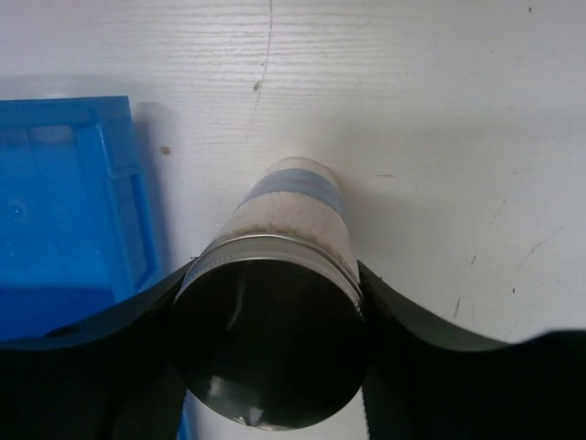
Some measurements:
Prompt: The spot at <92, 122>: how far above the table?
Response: 57 millimeters

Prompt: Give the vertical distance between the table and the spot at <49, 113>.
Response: 74 millimeters

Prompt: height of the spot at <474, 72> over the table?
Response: 0 millimeters

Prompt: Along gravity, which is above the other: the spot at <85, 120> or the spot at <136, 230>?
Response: the spot at <85, 120>

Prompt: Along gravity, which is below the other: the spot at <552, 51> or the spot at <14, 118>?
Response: the spot at <552, 51>

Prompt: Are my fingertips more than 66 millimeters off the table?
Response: yep

